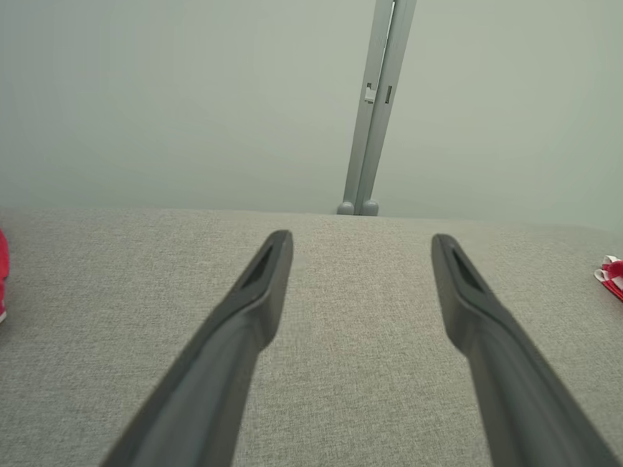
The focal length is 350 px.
Operator: For this image, determine the depth of pixel (622, 372).
Robot: about 0.287 m
Operator: what is distance between pixel (46, 32) and pixel (622, 372)
Robot: about 0.774 m
Operator: How far from pixel (27, 314) is pixel (78, 41)?
Robot: about 0.403 m
Operator: What's the distance to pixel (46, 32) from the camera position?
Robot: about 0.469 m
Operator: Tell me whether pixel (602, 44) is closer to the camera than pixel (111, 107). Return a boolean.
Robot: false
Operator: If I'm looking through this camera, how far away is pixel (479, 112)?
Robot: about 0.731 m
Operator: If I'm looking through this camera, how far away is pixel (78, 41)?
Robot: about 0.486 m
Operator: How far is pixel (27, 314) from me, looking through this camera?
Robot: about 0.270 m
